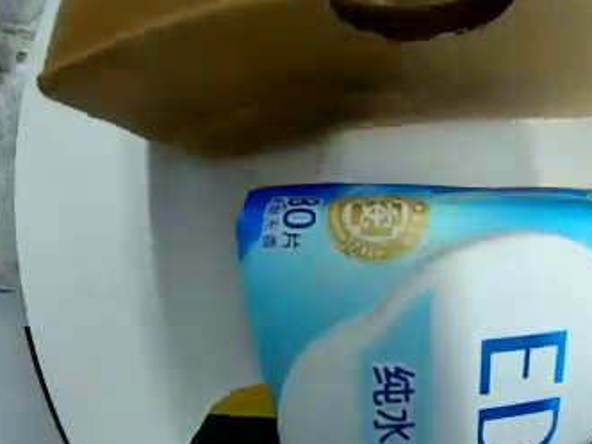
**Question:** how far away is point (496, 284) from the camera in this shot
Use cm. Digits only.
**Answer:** 5.7

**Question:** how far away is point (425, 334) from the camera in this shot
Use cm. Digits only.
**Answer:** 6.1

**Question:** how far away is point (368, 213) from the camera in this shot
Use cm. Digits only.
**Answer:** 6.4

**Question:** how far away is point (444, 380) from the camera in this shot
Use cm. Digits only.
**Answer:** 5.9

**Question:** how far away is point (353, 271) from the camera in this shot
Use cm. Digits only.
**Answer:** 6.5

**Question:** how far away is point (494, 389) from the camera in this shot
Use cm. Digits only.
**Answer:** 5.7

